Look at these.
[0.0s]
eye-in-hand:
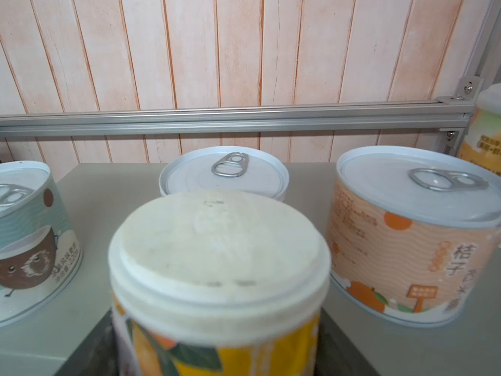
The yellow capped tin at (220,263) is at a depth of 62 mm.
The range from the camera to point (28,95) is 379 mm.
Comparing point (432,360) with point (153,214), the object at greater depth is point (432,360).
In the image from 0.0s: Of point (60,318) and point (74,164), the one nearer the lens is point (60,318).
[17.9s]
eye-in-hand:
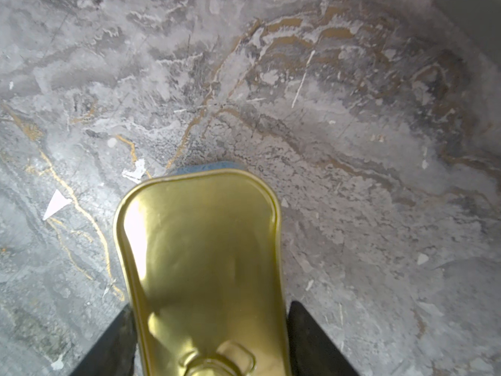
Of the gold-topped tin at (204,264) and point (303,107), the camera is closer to the gold-topped tin at (204,264).
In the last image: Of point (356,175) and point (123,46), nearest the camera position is point (123,46).
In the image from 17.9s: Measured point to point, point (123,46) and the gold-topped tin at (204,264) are 104 mm apart.
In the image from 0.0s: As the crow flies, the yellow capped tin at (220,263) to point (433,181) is 132 mm.
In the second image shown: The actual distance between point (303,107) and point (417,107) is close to 54 mm.
